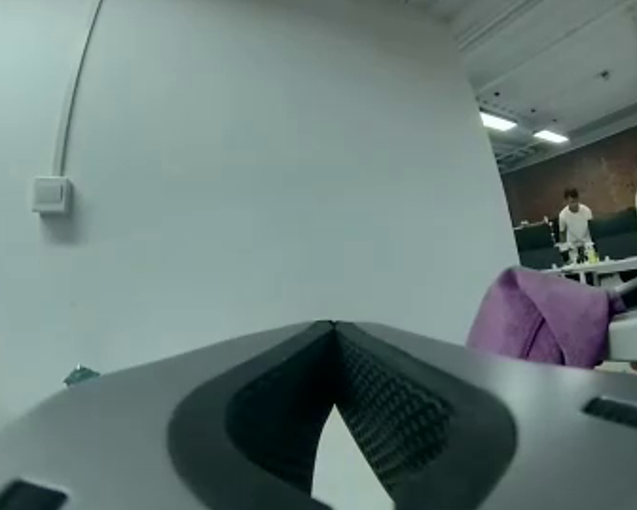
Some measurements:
How much distance separates the camera from the spot at <309, 2>, in inches? Round it.
=> roughly 36 inches
Report the point-to-point distance between the spot at <107, 131> and the spot at <309, 2>. (in inches) Round it.
=> roughly 38 inches
please estimate depth for the spot at <253, 99>
(in inches) Round it.
=> roughly 32 inches
I want to know how far the spot at <440, 283> is from the camera. (in inches) Round it.
=> roughly 43 inches
Depth estimate for the spot at <455, 86>, please. (in inches) Round it.
=> roughly 52 inches
What distance separates the spot at <455, 86> from the spot at <440, 283>, in inches? Round it.
=> roughly 44 inches
The spot at <393, 186> — depth, in inches? Round it.
=> roughly 41 inches
